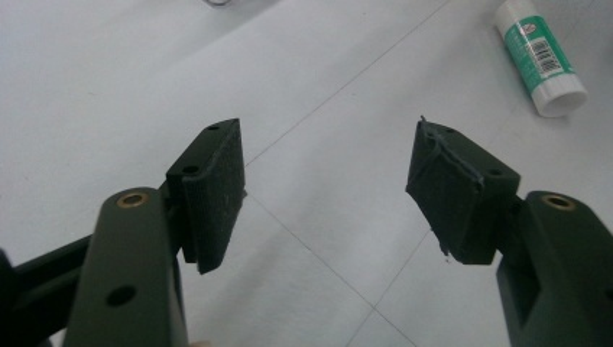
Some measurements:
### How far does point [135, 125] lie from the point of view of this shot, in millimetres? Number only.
168

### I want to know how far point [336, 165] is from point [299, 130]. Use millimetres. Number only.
29

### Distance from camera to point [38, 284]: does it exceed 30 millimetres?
Yes

